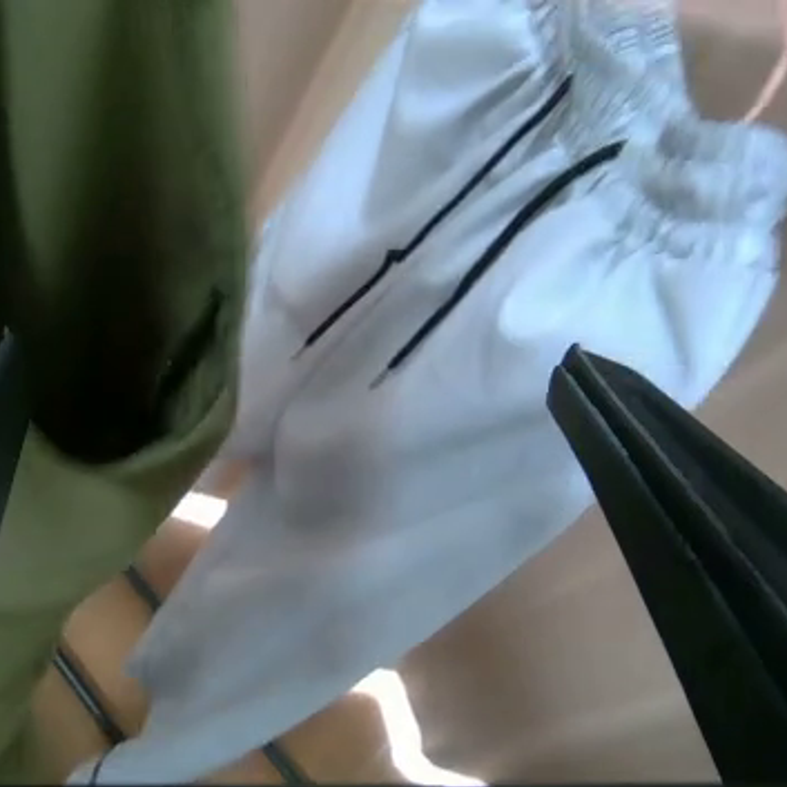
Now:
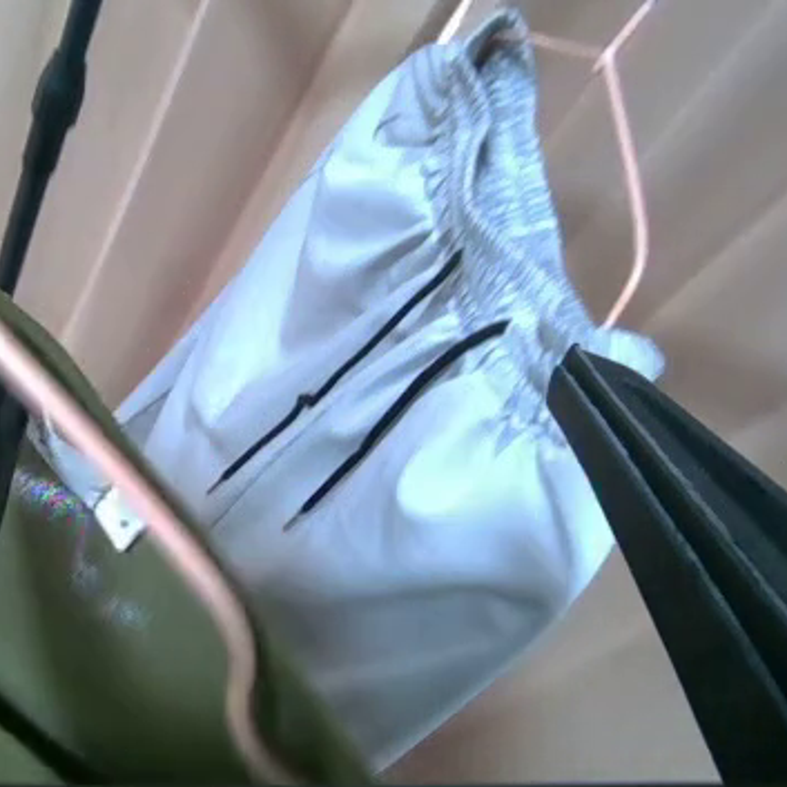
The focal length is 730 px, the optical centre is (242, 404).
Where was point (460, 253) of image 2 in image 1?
[569, 80]
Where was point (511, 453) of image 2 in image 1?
[624, 271]
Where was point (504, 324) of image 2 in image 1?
[619, 145]
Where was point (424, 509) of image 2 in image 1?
[529, 331]
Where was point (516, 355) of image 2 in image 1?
[632, 174]
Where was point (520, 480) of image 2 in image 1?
[635, 296]
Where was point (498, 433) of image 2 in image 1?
[609, 257]
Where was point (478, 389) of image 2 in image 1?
[588, 213]
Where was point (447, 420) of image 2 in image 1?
[554, 247]
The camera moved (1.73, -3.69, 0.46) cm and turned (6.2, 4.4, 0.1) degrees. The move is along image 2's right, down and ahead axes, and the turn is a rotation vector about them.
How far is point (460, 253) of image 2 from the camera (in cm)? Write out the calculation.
Same point in image 1: (569, 80)
Lens distortion: small
Without the rotation = (569, 80) rotated by (-6.2, -4.4, -0.1) degrees = (492, 178)
Disparity in y = 178 - 253 = -75 px
Pixels from centre = 178 - 404 = -226 px
Depth = (focal length * move down - pixels from centre * move ahead) / disparity = (730 * (-3.69) - (-226) * 0.46) / (-75) = (-2693.7 - (-103.96)) / (-75) = -2589.74 / (-75) = 34.5 cm
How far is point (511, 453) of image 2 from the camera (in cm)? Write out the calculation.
Same point in image 1: (624, 271)
Lens distortion: small
Without the rotation = (624, 271) rotated by (-6.2, -4.4, -0.1) degrees = (551, 354)
Disparity in y = 354 - 453 = -99 px
Pixels from centre = 354 - 404 = -50 px
Depth = (focal length * move down - pixels from centre * move ahead) / disparity = (730 * (-3.69) - (-50) * 0.46) / (-99) = (-2693.7 - (-23)) / (-99) = -2670.7 / (-99) = 27.0 cm
